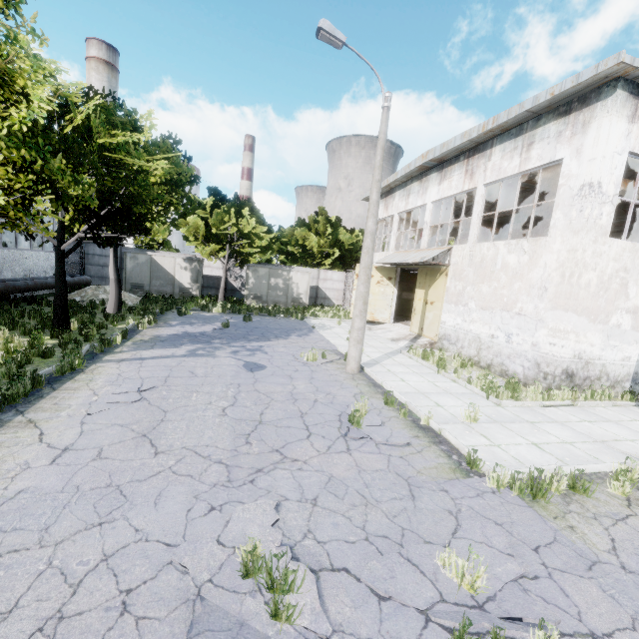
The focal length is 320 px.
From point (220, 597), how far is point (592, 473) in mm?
6969

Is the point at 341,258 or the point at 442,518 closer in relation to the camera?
the point at 442,518

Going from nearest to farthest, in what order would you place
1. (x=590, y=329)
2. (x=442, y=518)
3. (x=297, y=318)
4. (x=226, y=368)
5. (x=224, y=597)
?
(x=224, y=597)
(x=442, y=518)
(x=226, y=368)
(x=590, y=329)
(x=297, y=318)

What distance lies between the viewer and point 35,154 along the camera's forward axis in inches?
305

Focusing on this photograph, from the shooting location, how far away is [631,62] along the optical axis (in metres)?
8.85

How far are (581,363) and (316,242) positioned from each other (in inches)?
924

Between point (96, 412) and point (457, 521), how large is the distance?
676 centimetres

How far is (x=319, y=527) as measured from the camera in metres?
4.12

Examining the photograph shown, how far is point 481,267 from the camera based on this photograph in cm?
1411

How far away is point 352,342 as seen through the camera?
10.9m

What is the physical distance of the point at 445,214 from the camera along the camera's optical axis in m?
28.7

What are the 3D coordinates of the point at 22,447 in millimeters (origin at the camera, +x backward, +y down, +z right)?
(-5062, 2033, -4707)

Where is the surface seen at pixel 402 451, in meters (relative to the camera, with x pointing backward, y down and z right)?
(-6.21, 2.57, 1.62)

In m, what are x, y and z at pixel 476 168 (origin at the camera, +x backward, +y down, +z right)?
(-14.86, -7.03, 7.31)

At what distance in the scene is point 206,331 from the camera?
14.9 meters

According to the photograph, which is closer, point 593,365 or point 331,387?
point 331,387

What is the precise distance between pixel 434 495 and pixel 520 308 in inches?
380

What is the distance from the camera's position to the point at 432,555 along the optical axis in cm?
383

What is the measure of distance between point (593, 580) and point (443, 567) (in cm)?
184

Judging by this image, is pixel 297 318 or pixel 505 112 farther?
pixel 297 318

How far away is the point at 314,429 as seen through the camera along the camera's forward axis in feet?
22.0

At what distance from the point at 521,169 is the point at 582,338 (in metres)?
6.81

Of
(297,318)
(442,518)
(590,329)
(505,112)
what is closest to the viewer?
(442,518)
